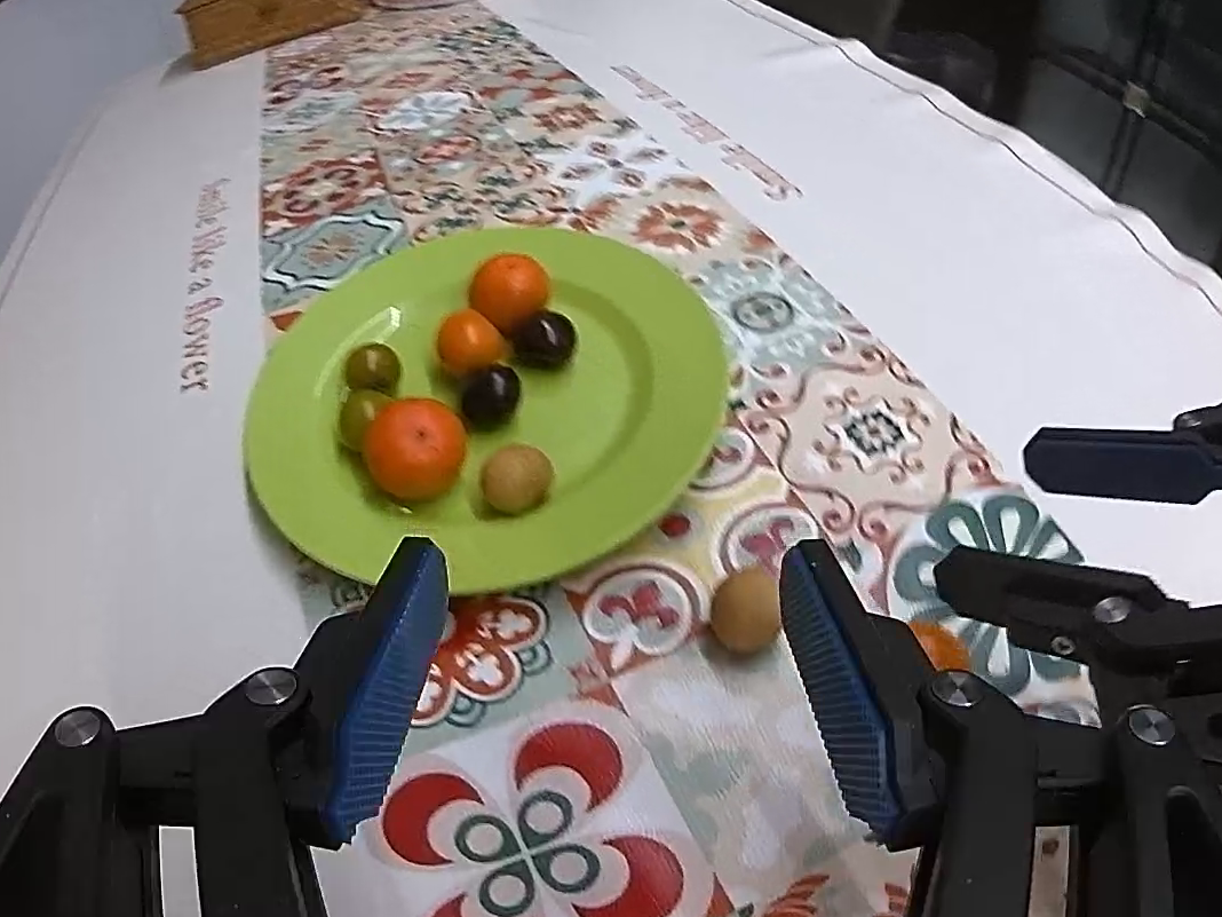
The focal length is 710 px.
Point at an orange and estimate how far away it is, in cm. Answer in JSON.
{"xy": [414, 450], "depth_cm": 25.9}
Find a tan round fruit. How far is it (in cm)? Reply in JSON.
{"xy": [745, 605], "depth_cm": 22.0}
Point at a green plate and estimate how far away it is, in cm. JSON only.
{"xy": [624, 424], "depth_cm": 29.9}
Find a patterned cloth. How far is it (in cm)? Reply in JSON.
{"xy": [636, 878], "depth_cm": 17.6}
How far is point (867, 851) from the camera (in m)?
0.175
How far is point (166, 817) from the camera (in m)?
0.060
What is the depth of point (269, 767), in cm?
6.2
